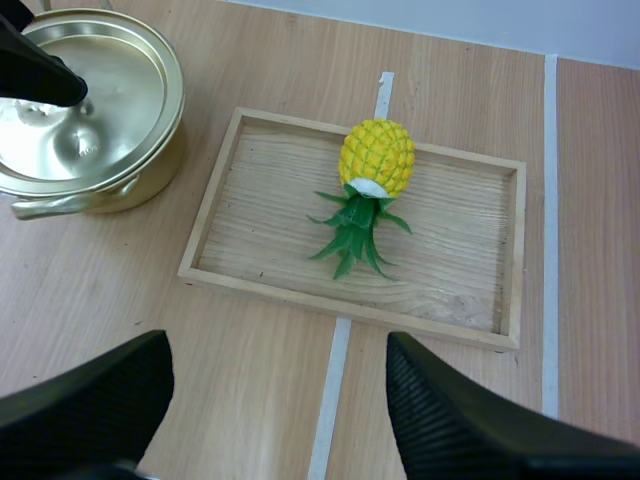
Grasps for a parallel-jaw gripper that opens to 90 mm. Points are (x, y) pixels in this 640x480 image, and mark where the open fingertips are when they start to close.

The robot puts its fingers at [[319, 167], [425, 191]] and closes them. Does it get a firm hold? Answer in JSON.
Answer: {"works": true}

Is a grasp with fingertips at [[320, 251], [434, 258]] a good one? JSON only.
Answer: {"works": false, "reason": "off_balance"}

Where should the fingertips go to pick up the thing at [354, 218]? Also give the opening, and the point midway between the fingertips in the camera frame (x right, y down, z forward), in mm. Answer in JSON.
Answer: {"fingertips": [[314, 184], [423, 186]], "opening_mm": 87, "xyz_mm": [38, -46, 310]}

